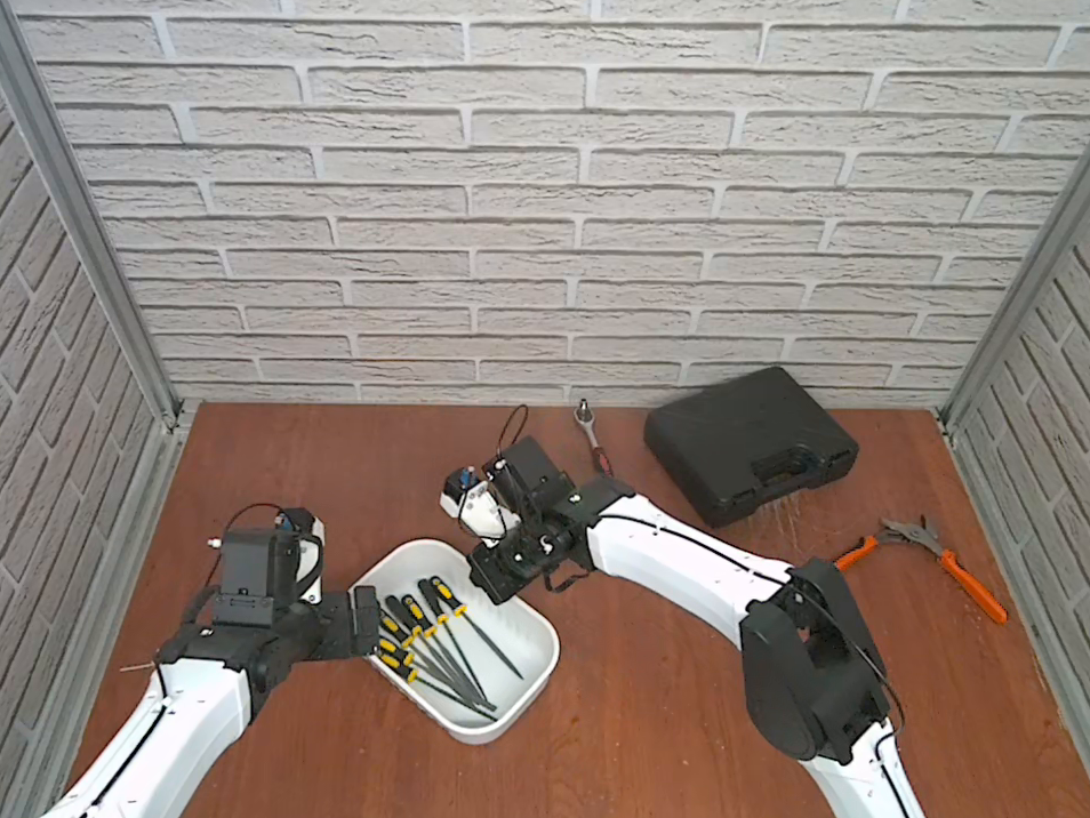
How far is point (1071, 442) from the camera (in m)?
1.016
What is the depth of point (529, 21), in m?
0.852
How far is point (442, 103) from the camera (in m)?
0.919
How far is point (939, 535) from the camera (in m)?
1.087
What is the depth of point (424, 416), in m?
1.233
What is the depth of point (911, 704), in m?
0.948
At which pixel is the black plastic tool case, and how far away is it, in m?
(734, 449), 1.139 m
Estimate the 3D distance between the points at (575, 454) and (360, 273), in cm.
37.9
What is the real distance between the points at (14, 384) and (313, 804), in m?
0.556
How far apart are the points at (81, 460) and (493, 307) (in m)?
0.564
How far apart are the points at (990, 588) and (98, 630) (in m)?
1.124
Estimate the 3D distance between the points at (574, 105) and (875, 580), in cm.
68.0
